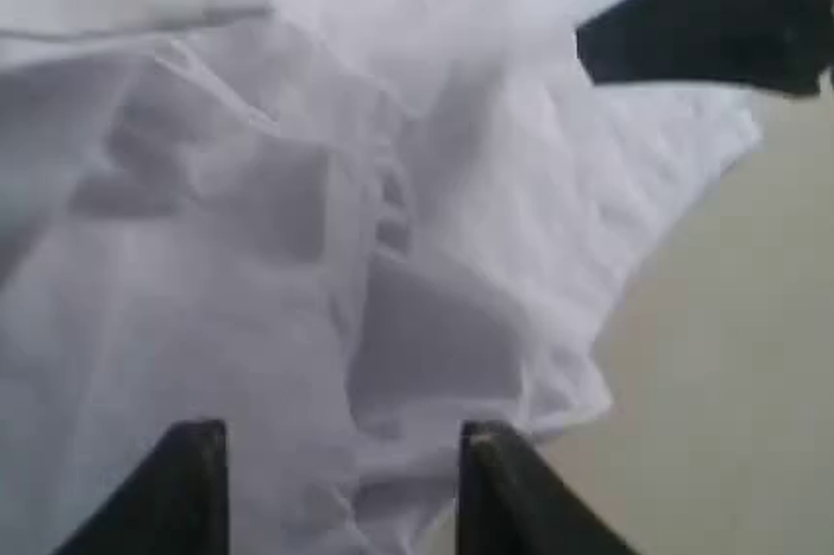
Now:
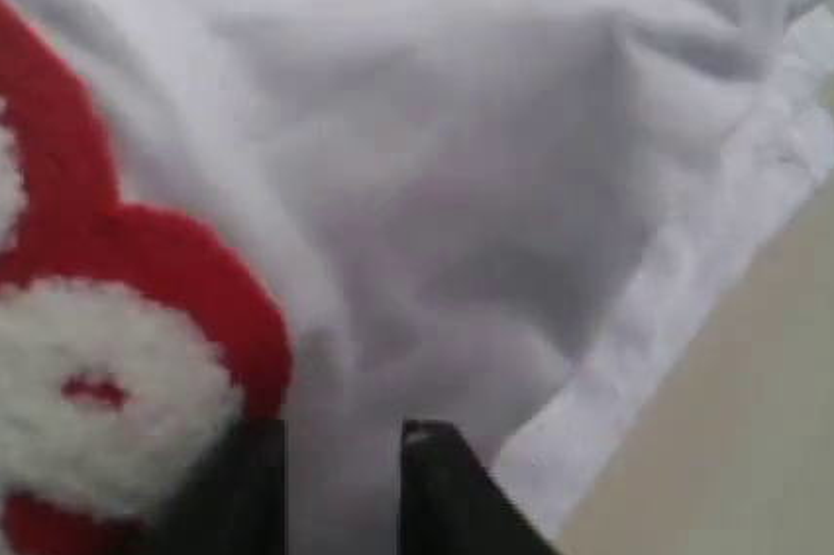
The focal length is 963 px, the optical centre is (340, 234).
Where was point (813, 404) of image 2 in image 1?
[715, 347]
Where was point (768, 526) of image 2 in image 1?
[692, 412]
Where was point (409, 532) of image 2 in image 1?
on the gripper
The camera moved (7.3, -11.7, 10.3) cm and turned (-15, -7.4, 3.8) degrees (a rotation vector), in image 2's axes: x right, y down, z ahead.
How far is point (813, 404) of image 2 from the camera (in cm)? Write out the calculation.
Match in image 1: (715, 347)
Lens distortion: small
Corrected for the turn = (715, 347) rotated by (15, 7.4, -3.8) degrees = (869, 61)
Disparity in y = 61 - 404 = -343 px
Pixels from centre = 61 - 234 = -173 px
Depth = (focal length × move down - pixels from centre × move ahead) / disparity = (963 × (-11.7) - (-173) × 10.3) / (-343) = (-11267.1 - (-1781.9)) / (-343) = -9485.2 / (-343) = 27.7 cm
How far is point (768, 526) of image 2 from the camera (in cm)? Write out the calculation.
Match in image 1: (692, 412)
Lens distortion: small
Corrected for the turn = (692, 412) rotated by (15, 7.4, -3.8) degrees = (840, 131)
Disparity in y = 131 - 526 = -395 px
Pixels from centre = 131 - 234 = -103 px
Depth = (focal length × move down - pixels from centre × move ahead) / disparity = (963 × (-11.7) - (-103) × 10.3) / (-395) = (-11267.1 - (-1060.9)) / (-395) = -10206.2 / (-395) = 25.8 cm
